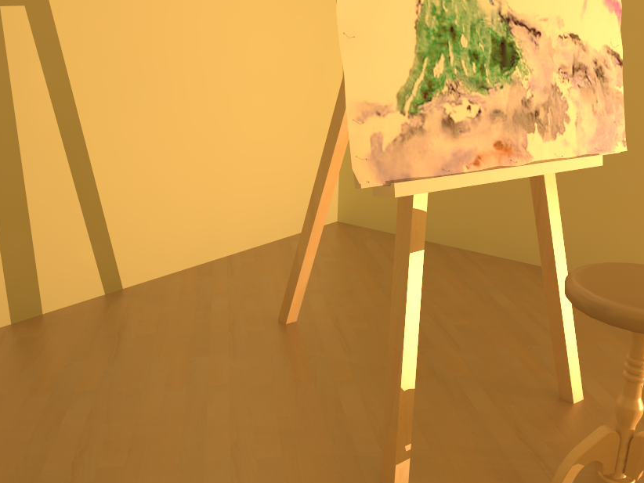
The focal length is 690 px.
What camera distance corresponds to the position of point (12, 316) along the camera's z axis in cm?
252

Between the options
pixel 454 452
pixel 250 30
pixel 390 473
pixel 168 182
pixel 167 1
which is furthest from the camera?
pixel 250 30

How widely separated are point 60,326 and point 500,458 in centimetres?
160

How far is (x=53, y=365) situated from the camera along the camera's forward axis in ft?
7.29

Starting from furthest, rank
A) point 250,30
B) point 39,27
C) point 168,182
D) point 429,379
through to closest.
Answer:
point 250,30
point 168,182
point 39,27
point 429,379

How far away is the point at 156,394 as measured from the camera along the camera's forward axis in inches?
80.9

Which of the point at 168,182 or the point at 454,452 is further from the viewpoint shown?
the point at 168,182

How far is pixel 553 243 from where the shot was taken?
1.95 meters

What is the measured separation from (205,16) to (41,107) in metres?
0.85

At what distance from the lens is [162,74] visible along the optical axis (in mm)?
2842

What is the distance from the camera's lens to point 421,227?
162 centimetres

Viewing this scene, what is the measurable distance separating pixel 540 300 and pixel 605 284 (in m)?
1.43

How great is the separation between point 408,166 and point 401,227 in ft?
0.58

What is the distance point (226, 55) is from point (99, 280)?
1130mm

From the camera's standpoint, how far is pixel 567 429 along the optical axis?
6.33 feet

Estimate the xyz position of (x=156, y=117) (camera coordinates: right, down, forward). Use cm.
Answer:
(-68, -50, 286)

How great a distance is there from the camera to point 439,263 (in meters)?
3.35

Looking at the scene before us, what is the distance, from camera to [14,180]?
2.43 m

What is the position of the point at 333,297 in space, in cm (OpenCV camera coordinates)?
(5, 23, 286)

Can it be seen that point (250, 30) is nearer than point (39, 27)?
No

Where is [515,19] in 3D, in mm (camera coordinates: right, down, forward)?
(477, -545, 1712)

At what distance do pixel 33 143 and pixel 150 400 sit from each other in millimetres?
1047
